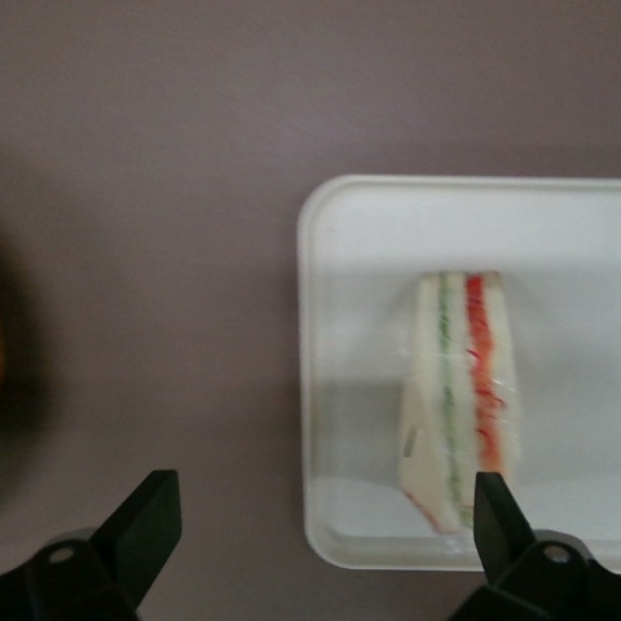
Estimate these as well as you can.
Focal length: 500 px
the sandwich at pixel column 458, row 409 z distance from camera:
25.6 cm
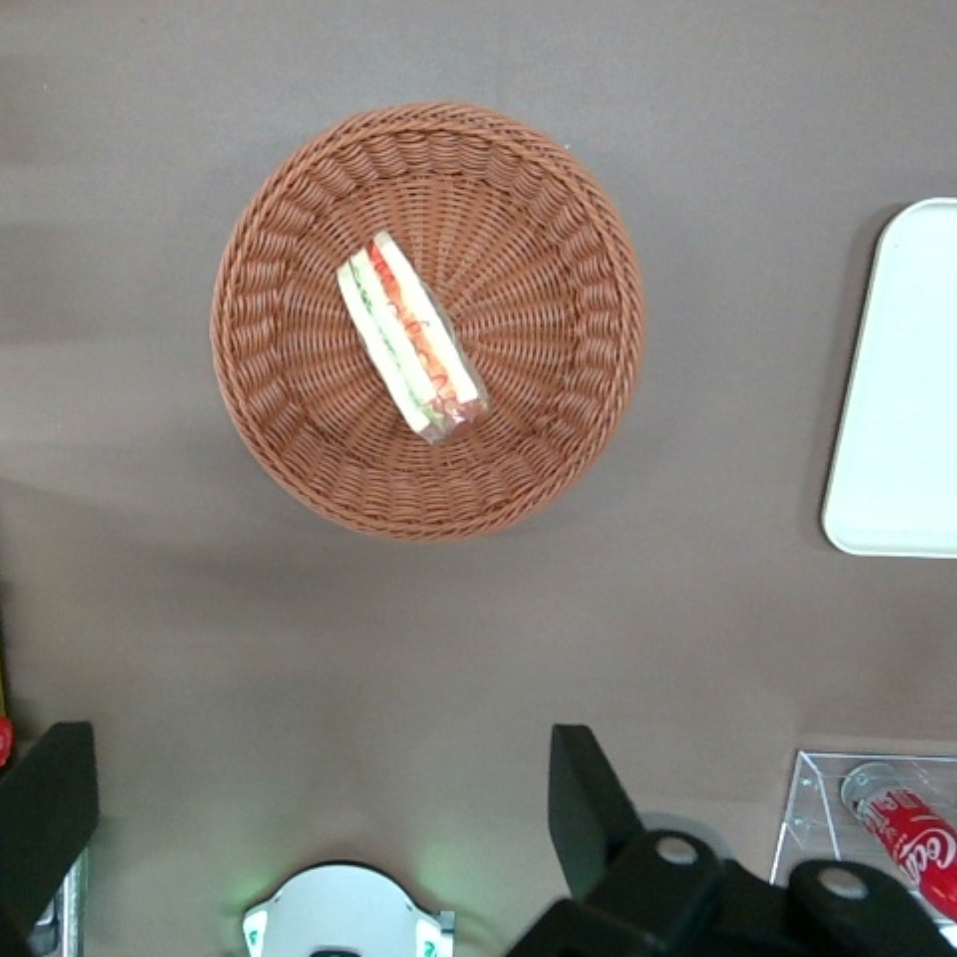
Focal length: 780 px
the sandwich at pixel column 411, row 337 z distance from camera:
48.5 cm
